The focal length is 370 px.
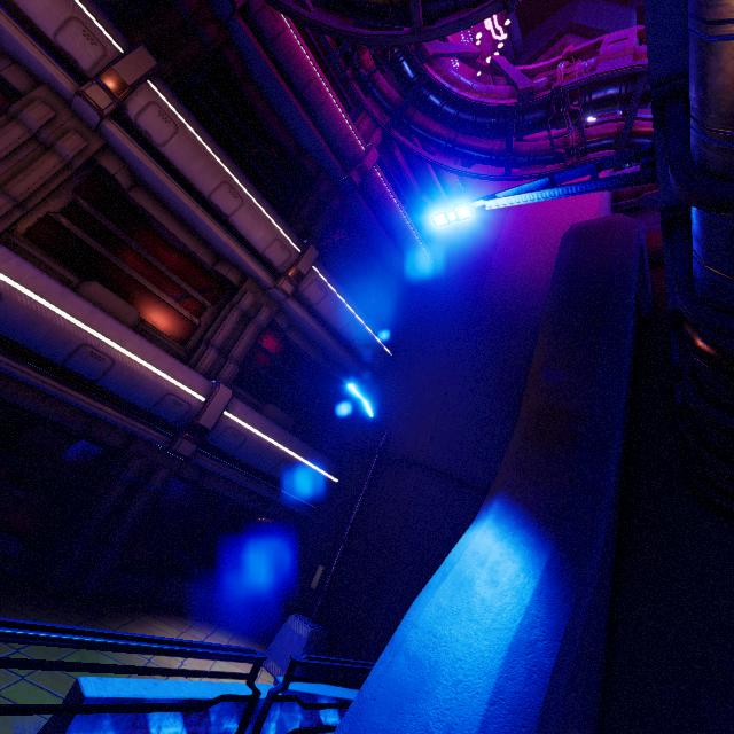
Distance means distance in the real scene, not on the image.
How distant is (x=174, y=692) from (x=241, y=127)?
11.8 m

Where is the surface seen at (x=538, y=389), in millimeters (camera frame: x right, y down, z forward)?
(3128, 408, 6695)

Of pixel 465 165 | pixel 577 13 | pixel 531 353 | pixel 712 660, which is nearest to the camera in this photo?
pixel 712 660

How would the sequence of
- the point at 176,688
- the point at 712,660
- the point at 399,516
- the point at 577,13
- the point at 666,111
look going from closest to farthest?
the point at 666,111
the point at 176,688
the point at 712,660
the point at 399,516
the point at 577,13

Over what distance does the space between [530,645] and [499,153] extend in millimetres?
13212

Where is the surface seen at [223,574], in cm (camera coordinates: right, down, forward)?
(-384, 553, 980)

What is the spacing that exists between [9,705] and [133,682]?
165cm

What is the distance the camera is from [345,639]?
8352 millimetres

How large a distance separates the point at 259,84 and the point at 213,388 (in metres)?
8.55

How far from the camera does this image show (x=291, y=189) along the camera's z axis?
11.3m

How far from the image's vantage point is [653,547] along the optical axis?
755 centimetres

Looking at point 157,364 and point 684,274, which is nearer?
point 684,274

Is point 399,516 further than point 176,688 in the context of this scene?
Yes

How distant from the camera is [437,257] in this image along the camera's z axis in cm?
1503

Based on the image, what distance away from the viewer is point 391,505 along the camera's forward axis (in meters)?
9.66

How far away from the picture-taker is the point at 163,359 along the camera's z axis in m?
7.59

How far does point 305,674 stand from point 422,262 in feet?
43.0

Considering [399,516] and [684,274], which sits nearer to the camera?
[684,274]

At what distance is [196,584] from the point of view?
8.95m

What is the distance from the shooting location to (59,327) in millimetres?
6273

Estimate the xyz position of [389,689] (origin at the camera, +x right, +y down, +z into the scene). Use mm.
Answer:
(207, 2991, 3400)

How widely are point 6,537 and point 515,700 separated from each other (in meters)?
7.81

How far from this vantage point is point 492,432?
406 inches
